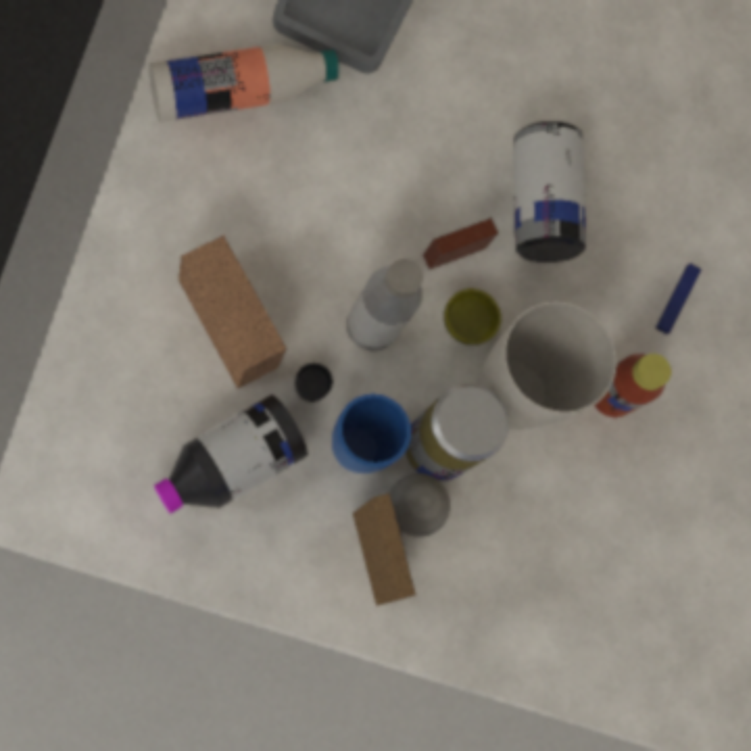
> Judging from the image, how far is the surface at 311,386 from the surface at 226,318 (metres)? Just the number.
0.12
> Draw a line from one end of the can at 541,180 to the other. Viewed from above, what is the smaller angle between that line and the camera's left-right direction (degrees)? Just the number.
89
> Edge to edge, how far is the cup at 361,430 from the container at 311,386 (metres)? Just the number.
0.03
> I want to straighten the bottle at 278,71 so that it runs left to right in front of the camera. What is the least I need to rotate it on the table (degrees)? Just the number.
14
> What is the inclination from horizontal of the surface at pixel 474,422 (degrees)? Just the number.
0
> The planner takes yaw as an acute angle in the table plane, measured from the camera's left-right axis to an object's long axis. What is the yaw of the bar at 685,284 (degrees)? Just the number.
62
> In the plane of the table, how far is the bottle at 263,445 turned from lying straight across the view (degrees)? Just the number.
32
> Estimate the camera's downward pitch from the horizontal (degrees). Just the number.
73
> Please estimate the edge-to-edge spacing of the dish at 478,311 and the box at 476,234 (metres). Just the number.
0.03
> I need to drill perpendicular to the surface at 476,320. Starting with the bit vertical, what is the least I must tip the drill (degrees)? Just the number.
1
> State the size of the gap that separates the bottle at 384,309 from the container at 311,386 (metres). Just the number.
0.04
